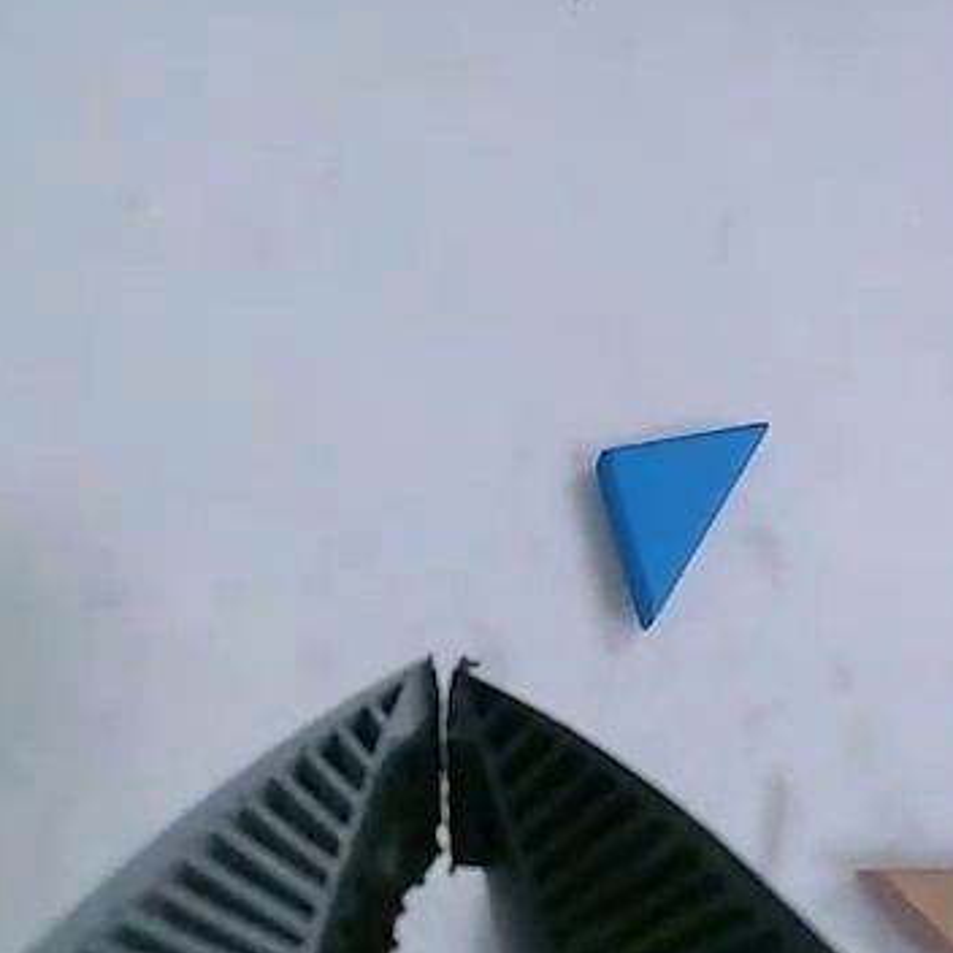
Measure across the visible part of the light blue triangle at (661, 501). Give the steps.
Actual size ≈ 2.3 cm
Endpoints: (596, 463), (708, 529)
Size in pixels = √((708 − 596)² + (529 − 463)²) = 130 px
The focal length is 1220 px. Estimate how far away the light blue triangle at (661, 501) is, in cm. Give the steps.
Depth = focal length × actual size / size in pixels = 1220 × 2.3 / 130 = 21.6 cm
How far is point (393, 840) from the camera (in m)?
0.109
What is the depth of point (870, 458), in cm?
23.8
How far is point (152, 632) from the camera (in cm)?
20.7
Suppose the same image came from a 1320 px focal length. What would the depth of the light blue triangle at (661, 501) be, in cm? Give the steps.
Depth = focal length × actual size / size in pixels = 1320 × 2.3 / 130 = 23.4 cm
